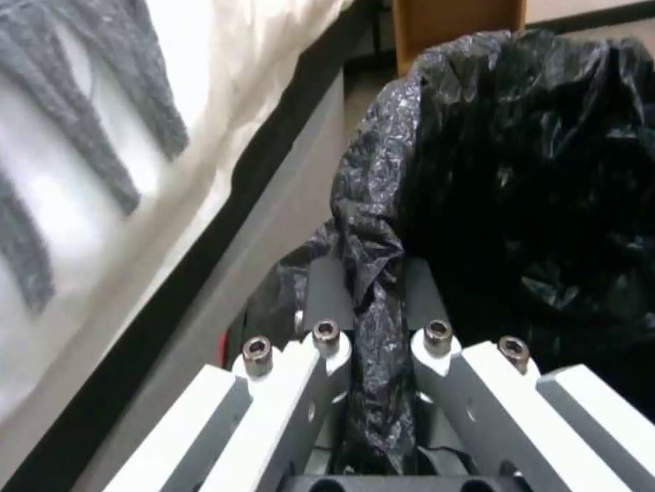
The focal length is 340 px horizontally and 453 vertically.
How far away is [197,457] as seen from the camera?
7.1 cm

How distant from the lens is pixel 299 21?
0.504 m

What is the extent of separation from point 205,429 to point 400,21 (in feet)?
4.184

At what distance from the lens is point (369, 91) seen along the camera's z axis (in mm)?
1326

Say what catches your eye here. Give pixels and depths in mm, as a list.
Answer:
- bag [376,328]: 98 mm

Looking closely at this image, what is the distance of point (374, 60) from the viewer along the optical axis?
1.505 meters

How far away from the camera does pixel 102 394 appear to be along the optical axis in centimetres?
28.0

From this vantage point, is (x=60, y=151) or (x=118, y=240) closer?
(x=60, y=151)

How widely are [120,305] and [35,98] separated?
10.7 centimetres

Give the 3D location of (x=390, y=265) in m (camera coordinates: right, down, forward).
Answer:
(0.020, 0.005, 0.109)

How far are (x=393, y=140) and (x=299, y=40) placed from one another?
45.5 centimetres

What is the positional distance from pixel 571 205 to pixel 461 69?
0.293 ft

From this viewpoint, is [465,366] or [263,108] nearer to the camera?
[465,366]

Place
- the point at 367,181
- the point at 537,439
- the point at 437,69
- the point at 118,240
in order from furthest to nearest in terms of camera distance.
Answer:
the point at 118,240 > the point at 437,69 > the point at 367,181 > the point at 537,439

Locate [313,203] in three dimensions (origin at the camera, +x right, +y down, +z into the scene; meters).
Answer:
(-0.026, -0.062, 0.661)

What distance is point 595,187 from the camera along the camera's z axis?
0.576 feet

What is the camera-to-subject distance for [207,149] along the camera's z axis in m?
0.304

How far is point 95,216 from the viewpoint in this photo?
210mm
